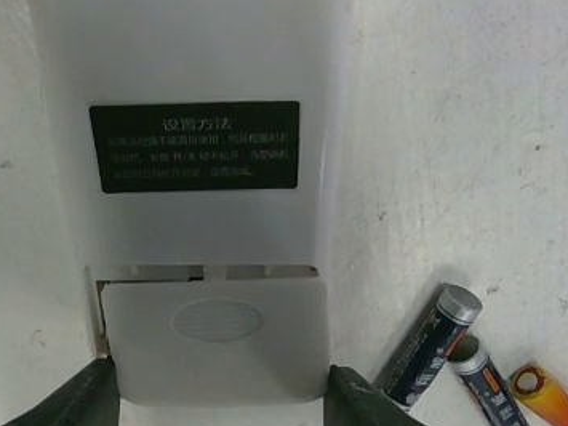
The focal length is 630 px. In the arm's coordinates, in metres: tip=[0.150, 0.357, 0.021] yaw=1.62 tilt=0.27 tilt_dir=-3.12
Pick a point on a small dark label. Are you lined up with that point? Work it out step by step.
Small dark label: pixel (223, 146)
Spot straight below the gripper: (222, 368)
Offset right in the image ≈ 0.001 m
Offset up in the image ≈ 0.058 m
Image right, in the arm's axes = (cos(yaw), sin(yaw)) = (cos(1.62), sin(1.62)) = (-0.049, 0.999)
Image up, in the arm's axes = (-sin(yaw), cos(yaw)) = (-0.999, -0.049)
Move = offset right × image right + offset up × image up = 0.001 × (-0.049, 0.999) + 0.058 × (-0.999, -0.049) = (-0.058, -0.002) m
Target = tip + move = (0.150, 0.357) + (-0.058, -0.002) = (0.092, 0.355) m
Distance to move = √((-0.058)² + (-0.002)²) = 0.058 m
Lined up (within 0.02 m)? 0.058 ≥ 0.02, so no
